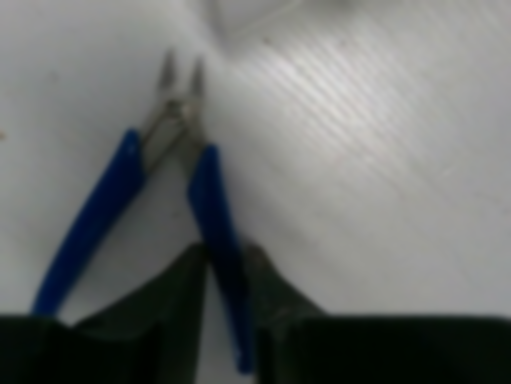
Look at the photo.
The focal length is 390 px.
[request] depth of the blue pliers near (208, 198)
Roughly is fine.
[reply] 14 centimetres
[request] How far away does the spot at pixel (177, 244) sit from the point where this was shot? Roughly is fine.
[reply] 15 centimetres
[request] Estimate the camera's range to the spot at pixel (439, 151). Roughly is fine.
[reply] 14 centimetres
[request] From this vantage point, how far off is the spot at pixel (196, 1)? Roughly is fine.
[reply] 13 centimetres
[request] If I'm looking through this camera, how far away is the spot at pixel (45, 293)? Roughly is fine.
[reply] 15 centimetres
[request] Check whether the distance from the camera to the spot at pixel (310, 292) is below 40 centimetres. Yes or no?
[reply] yes
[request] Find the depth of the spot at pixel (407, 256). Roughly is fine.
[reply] 15 centimetres
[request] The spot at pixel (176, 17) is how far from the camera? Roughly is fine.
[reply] 13 centimetres
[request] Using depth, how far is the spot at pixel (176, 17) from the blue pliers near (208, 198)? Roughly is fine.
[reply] 6 centimetres
